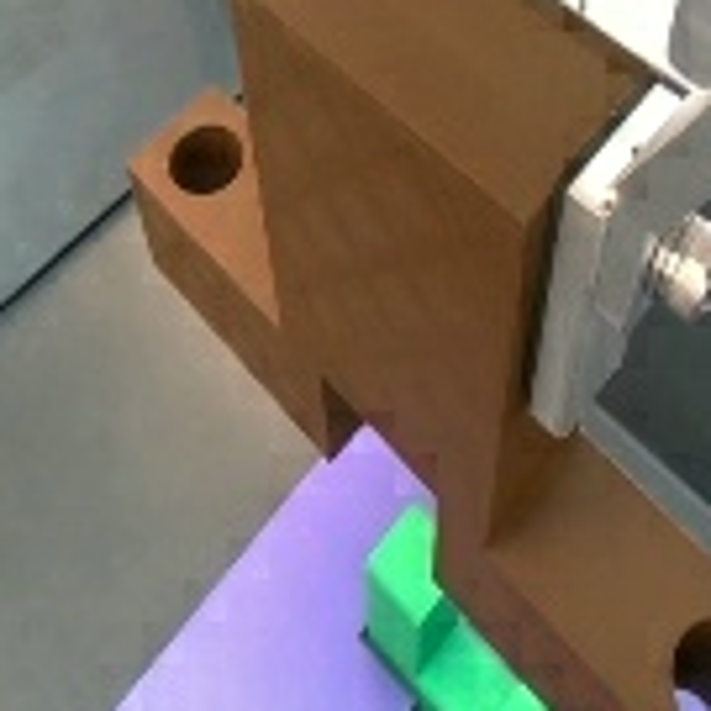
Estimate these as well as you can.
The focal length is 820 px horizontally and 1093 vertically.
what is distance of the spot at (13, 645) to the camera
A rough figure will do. 43 centimetres.
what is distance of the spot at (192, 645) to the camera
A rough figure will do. 38 centimetres.
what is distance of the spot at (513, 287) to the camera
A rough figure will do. 11 centimetres.
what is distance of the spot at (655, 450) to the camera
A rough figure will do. 48 centimetres.
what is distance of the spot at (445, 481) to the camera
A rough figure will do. 16 centimetres.
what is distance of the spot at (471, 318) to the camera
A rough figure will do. 12 centimetres.
